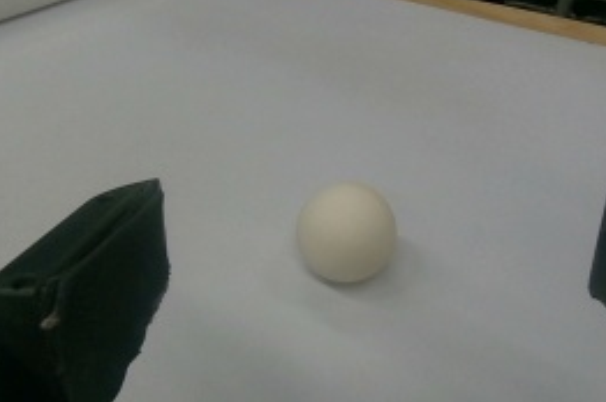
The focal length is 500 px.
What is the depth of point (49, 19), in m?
0.43
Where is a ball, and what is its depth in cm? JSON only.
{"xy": [348, 234], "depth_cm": 18.3}
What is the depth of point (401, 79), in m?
0.34
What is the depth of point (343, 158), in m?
0.27
